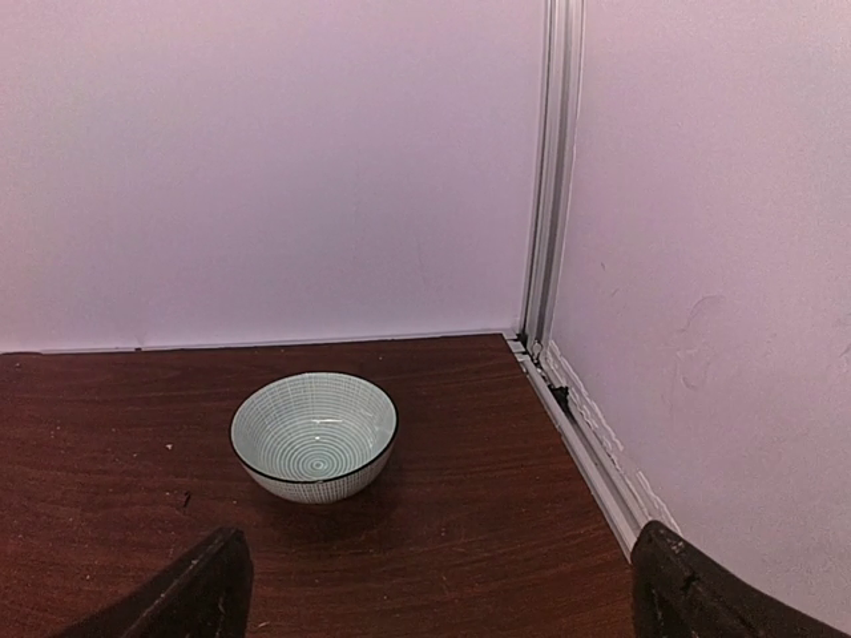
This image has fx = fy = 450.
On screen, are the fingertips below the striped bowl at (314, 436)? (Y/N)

Y

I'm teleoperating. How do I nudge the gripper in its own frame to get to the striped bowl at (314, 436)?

8.7 centimetres left; 11.7 centimetres down; 18.7 centimetres forward

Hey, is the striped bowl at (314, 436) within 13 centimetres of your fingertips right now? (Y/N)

N

